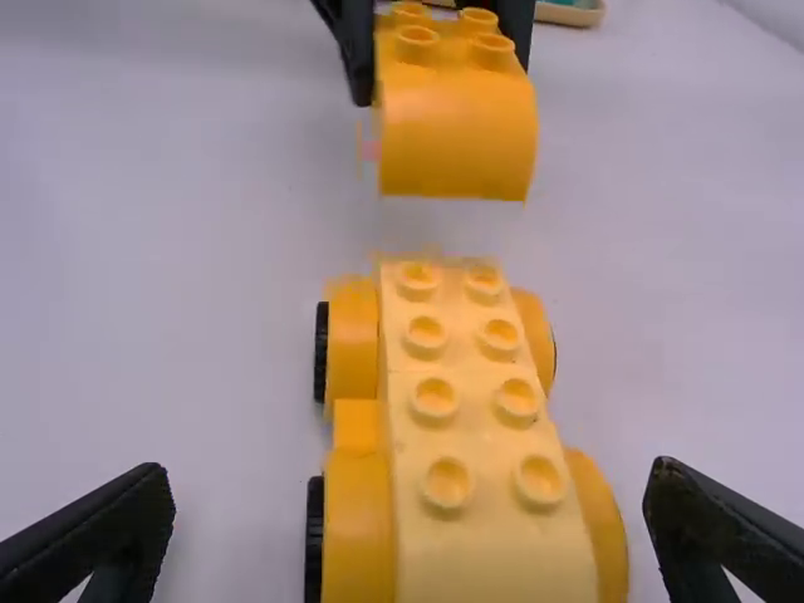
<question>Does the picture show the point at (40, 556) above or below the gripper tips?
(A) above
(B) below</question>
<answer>B</answer>
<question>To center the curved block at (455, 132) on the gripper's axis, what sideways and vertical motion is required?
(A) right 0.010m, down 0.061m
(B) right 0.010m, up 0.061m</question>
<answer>B</answer>
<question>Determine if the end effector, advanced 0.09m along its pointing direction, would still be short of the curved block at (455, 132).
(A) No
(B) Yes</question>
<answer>A</answer>
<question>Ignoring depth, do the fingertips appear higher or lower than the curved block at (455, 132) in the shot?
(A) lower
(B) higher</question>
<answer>A</answer>
